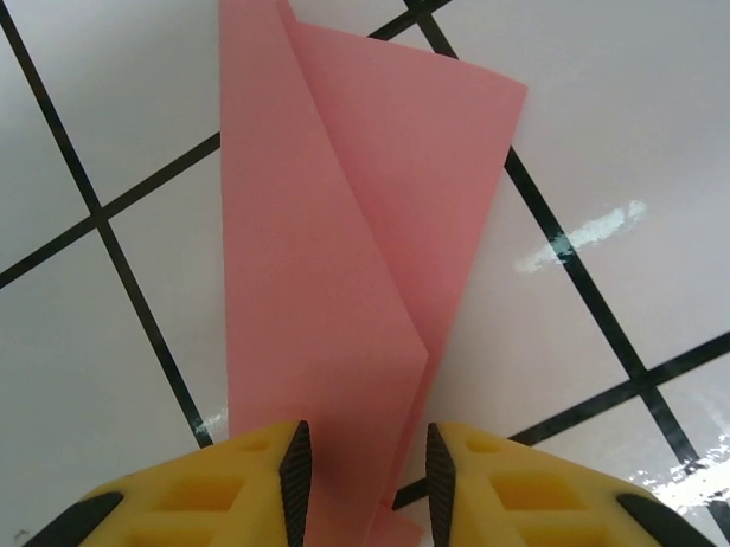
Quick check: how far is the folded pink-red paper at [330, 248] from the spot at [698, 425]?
90 mm.
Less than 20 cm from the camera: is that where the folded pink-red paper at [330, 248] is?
Yes.
